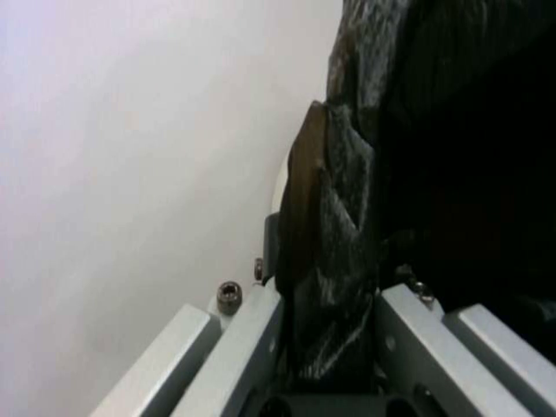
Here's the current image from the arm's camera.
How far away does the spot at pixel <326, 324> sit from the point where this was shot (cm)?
9.7 centimeters.
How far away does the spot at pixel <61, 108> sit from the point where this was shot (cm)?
21.4 centimeters.
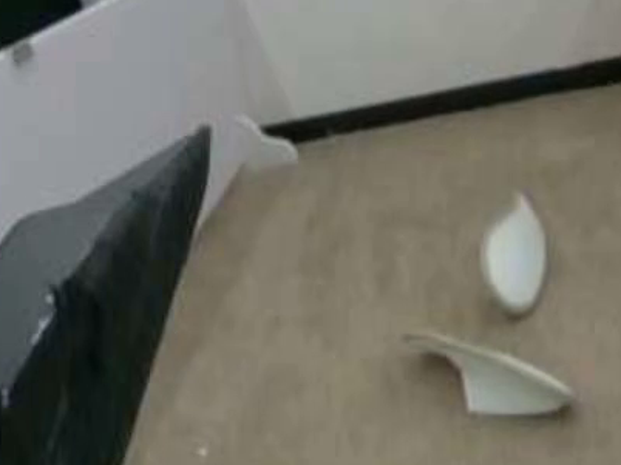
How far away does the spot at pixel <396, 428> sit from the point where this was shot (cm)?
99.3 centimeters.
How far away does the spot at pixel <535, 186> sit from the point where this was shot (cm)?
144.6 centimeters.
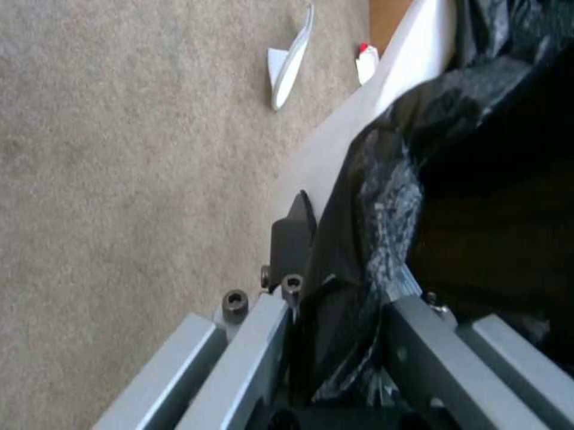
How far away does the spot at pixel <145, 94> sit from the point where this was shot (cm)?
40.3 centimeters.
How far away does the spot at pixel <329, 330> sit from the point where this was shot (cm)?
8.1 centimeters.
